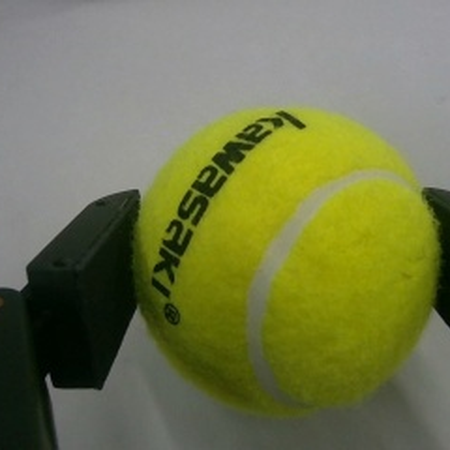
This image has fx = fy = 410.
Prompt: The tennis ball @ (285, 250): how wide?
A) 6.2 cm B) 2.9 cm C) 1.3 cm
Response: A

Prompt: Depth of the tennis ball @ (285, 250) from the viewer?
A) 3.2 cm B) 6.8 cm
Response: B

